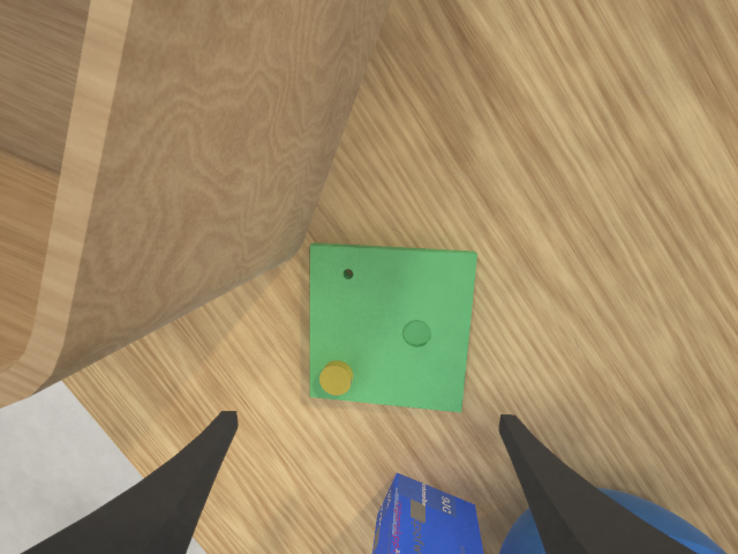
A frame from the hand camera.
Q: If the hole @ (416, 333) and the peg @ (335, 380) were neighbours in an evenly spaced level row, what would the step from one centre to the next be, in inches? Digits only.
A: 2
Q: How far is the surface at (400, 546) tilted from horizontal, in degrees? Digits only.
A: 90
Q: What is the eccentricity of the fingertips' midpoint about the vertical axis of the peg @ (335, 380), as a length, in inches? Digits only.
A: 2
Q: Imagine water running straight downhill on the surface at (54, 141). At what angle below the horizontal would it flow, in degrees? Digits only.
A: 0
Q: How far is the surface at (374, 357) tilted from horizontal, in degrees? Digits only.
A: 0
